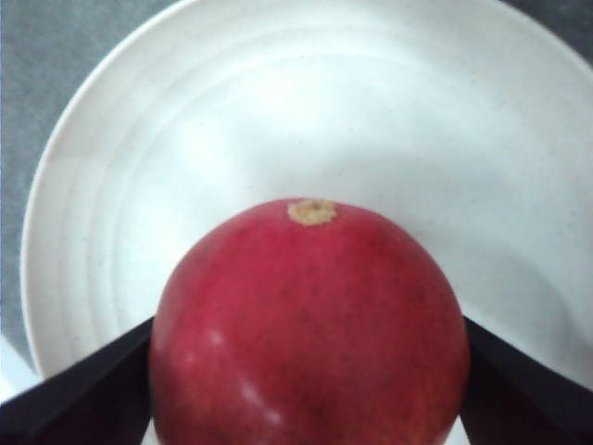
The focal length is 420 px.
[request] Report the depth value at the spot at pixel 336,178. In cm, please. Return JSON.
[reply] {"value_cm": 14}
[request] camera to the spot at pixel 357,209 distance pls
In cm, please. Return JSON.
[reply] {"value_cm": 10}
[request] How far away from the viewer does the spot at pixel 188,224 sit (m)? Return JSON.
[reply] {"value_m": 0.16}
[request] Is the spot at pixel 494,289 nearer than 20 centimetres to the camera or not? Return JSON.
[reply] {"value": true}
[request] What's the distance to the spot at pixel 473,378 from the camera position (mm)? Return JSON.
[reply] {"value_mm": 99}
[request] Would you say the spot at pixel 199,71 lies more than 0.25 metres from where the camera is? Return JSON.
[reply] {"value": false}
